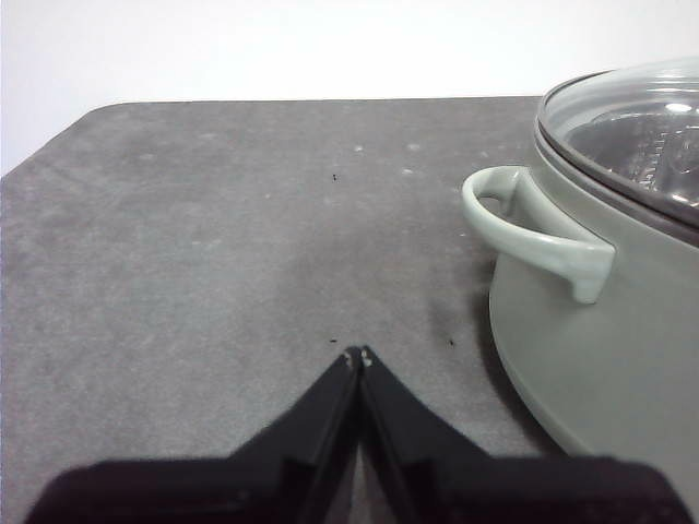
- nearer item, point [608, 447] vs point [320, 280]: point [608, 447]
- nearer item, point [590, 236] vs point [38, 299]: point [590, 236]
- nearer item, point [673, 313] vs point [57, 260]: point [673, 313]
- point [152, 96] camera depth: 0.719m
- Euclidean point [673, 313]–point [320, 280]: 0.238m
